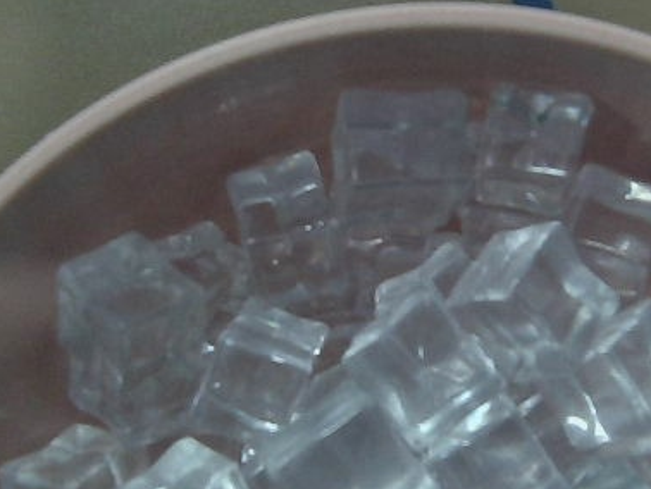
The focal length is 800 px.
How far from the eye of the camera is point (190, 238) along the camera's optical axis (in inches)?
6.73

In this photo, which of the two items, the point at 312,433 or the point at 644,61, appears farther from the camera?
the point at 312,433

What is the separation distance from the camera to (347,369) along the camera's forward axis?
0.519 ft

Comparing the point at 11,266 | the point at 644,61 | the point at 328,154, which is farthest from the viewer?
the point at 328,154

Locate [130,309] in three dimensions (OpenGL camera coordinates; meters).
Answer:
(-0.038, -0.013, -0.160)

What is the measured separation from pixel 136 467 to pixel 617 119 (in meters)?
0.121

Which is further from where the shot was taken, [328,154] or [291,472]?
[328,154]

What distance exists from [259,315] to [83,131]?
63 millimetres

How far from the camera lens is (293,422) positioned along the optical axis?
0.513 feet

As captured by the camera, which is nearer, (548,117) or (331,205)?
(548,117)

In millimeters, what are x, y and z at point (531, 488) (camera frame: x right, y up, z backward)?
(42, -49, -157)

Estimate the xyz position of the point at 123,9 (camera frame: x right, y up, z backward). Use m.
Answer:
(-0.054, 0.063, -0.219)

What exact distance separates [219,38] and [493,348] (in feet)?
0.377

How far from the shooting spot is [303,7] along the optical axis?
216 millimetres

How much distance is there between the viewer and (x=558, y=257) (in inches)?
6.02

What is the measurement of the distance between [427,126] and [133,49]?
10.3 centimetres

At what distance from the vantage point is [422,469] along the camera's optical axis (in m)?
0.147

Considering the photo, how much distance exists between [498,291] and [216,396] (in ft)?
0.209

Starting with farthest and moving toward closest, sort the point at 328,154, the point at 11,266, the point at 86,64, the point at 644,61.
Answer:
the point at 86,64 → the point at 328,154 → the point at 11,266 → the point at 644,61

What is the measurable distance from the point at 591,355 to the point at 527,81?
5.6cm

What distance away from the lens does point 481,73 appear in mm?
137

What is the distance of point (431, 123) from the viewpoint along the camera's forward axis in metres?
0.151

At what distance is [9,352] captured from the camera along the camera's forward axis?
0.515 ft
